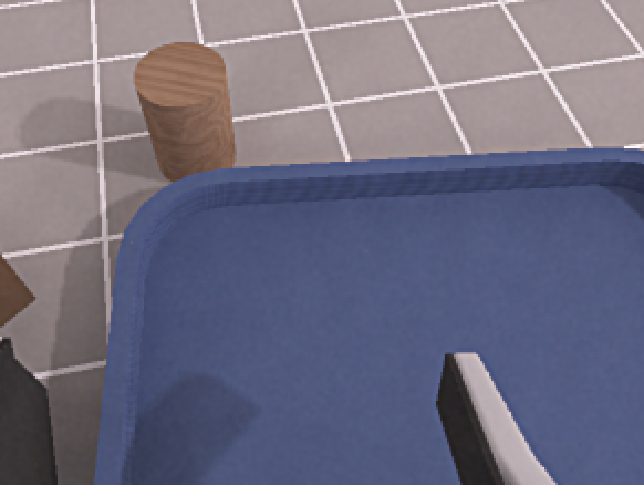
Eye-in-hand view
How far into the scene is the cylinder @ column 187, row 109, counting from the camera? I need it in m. 0.190m
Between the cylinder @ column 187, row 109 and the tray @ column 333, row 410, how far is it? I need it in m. 0.104m
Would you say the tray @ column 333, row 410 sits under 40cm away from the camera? yes
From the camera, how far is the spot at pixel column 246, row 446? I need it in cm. 17.2cm
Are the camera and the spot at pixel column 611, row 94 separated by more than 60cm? no
